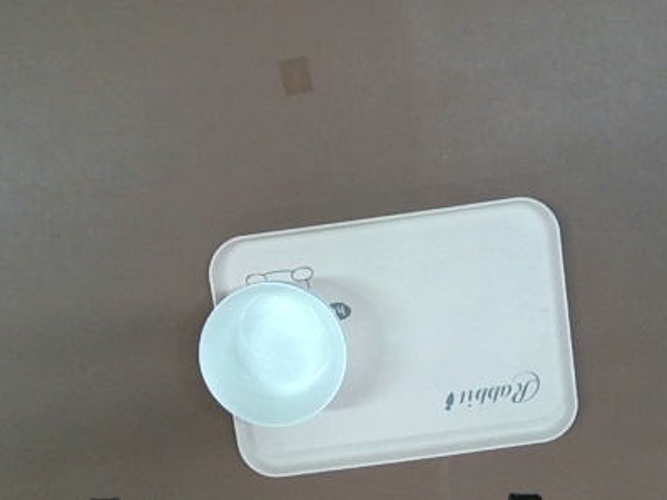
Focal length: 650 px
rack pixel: no rack in this image
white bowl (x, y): (x=273, y=353)
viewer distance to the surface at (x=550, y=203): 22 in
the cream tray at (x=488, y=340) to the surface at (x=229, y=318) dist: 9 in
